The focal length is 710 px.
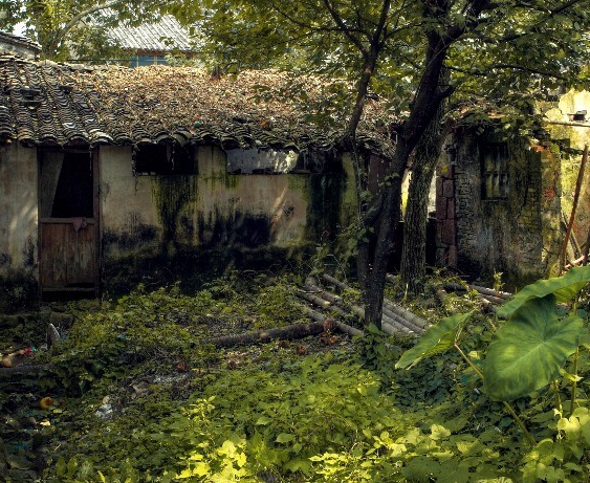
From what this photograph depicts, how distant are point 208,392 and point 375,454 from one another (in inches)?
91.5

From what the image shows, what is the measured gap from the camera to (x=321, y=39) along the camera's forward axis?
820 centimetres

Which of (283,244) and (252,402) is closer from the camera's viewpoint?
(252,402)

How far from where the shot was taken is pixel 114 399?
24.3 feet

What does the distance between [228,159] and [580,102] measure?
6.22 metres

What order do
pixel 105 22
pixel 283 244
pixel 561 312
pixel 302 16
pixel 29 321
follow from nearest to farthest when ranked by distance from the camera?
pixel 561 312, pixel 302 16, pixel 29 321, pixel 283 244, pixel 105 22

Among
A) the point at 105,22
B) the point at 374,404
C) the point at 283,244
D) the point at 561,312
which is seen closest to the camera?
the point at 561,312

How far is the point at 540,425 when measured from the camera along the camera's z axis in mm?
4152

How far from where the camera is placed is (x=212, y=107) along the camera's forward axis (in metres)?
13.0

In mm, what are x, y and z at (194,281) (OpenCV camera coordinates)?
(-1708, 664, 12742)

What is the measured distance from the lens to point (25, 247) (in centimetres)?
1192

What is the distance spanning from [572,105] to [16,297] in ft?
31.3

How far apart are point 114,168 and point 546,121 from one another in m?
7.14

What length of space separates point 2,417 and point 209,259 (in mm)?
6153

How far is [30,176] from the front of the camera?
11883mm

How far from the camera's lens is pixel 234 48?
319 inches

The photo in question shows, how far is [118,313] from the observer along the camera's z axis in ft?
34.4

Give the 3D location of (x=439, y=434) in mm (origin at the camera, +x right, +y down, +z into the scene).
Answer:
(827, 1090, 4090)

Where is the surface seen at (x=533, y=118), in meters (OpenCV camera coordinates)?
(3.17, -1.62, 9.06)

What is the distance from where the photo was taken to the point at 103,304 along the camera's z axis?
11671 mm

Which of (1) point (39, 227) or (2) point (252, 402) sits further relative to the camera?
(1) point (39, 227)

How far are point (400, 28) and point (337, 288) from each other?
5089 mm

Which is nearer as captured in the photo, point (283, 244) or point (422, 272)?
point (422, 272)
